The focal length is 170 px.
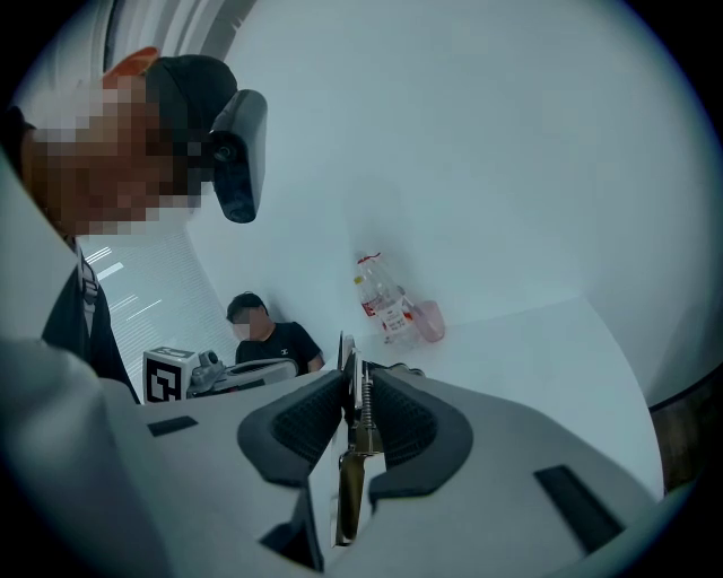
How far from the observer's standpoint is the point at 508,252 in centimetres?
28.3

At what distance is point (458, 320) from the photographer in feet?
1.31

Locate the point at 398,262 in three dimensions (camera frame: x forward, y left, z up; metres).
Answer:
(0.423, -0.093, 0.061)

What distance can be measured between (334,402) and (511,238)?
0.40 meters

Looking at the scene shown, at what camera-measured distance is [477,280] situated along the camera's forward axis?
0.34 metres

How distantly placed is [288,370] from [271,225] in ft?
2.01

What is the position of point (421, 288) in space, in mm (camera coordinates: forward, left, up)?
(417, -153, -4)

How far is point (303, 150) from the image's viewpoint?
1.356 ft

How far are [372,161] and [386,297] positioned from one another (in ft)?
1.05

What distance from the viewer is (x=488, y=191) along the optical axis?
0.26 meters

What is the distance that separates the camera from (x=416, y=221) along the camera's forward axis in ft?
1.18

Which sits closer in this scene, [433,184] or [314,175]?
[433,184]

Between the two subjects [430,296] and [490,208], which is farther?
[430,296]

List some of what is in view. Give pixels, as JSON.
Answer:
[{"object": "clip", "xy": [353, 436]}]

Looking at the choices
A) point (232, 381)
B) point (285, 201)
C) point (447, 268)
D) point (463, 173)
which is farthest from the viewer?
point (285, 201)

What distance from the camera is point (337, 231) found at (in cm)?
48.2

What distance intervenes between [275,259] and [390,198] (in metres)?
0.55

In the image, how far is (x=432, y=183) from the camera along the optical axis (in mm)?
308
